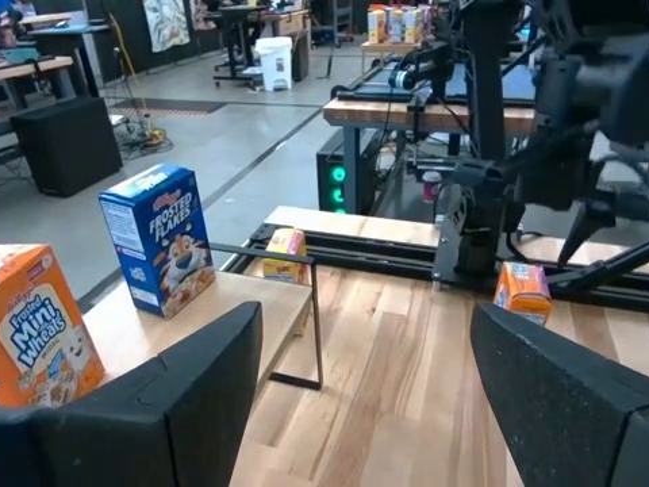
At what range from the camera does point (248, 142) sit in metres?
3.963

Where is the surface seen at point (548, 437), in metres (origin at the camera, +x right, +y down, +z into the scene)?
(0.039, 0.034, 0.074)

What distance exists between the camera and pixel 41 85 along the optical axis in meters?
3.541

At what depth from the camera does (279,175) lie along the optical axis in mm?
3259

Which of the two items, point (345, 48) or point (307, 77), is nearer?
point (307, 77)

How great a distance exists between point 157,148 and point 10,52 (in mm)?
1201

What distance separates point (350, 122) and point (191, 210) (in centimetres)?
137.5

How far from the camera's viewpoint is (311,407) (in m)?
0.491

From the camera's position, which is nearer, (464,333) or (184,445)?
(184,445)

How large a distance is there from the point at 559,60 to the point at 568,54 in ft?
0.033

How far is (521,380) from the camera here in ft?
0.270

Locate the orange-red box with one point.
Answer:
[0, 325]

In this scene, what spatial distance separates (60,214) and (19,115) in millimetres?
703

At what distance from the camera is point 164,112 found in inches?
195.76

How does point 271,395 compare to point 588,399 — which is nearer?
point 588,399

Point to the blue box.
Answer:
(161, 237)

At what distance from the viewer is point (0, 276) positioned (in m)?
0.258

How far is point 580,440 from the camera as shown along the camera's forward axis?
66 mm

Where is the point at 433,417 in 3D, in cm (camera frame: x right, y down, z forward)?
(11.9, 18.9, 47.2)
